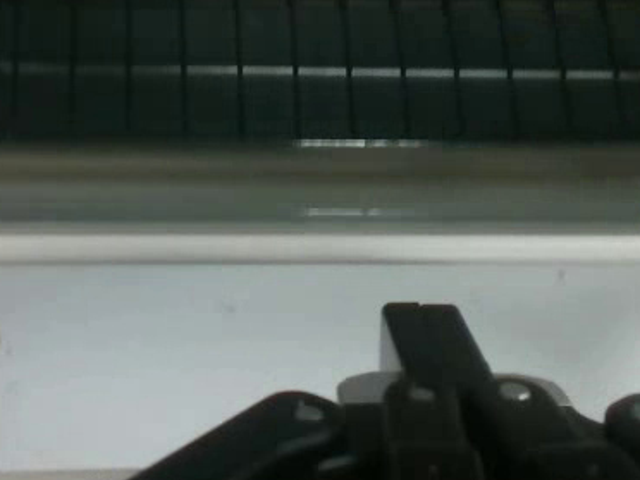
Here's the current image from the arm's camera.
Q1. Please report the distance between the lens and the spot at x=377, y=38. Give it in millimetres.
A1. ~481 millimetres

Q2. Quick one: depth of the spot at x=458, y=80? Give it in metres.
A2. ~0.480 metres

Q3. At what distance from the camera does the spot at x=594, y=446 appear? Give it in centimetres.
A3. ~12.1 centimetres

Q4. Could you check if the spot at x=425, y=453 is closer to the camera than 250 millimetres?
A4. yes

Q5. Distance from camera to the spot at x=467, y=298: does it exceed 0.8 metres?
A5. no

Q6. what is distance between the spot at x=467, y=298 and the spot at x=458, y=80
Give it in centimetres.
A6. ~10.1 centimetres

